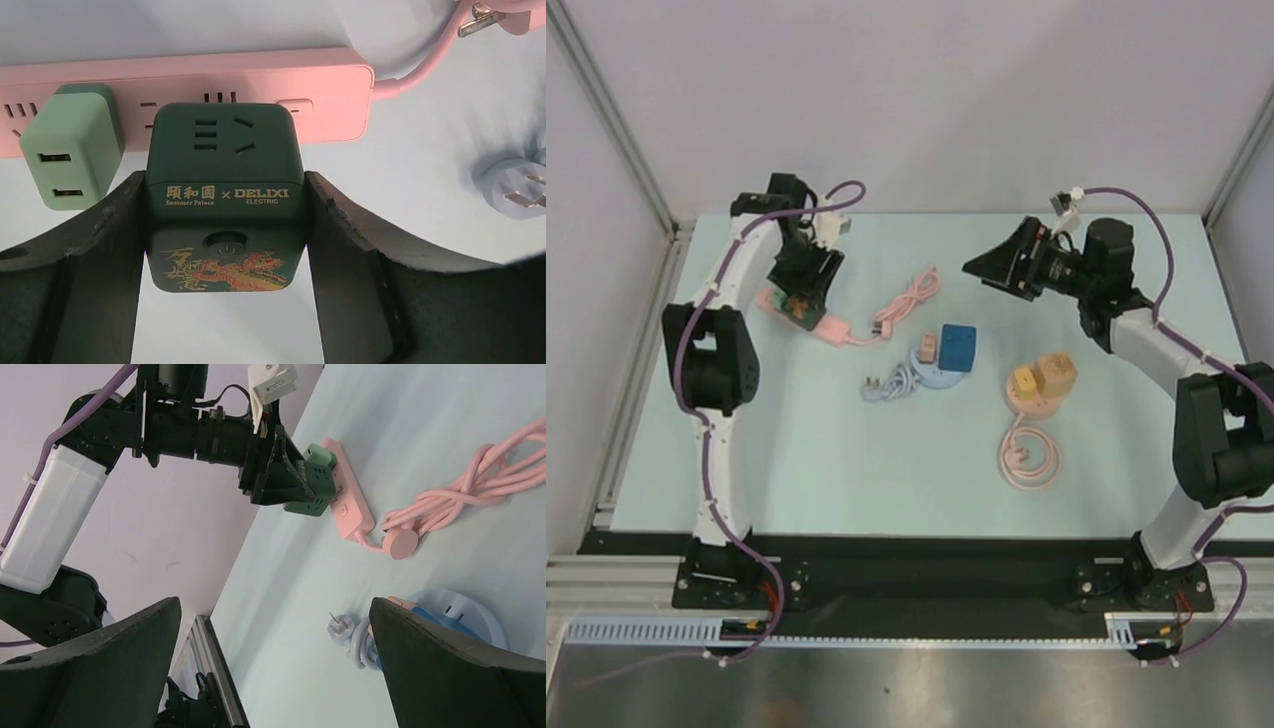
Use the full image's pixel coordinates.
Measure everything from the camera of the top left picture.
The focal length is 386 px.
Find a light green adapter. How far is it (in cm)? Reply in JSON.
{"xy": [73, 147], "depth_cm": 16.1}
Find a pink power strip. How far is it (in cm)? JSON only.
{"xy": [309, 88], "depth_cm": 19.6}
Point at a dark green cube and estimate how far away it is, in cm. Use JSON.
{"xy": [223, 192], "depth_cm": 12.6}
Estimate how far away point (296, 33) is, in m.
0.20
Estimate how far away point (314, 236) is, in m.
0.12
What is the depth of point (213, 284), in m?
0.14
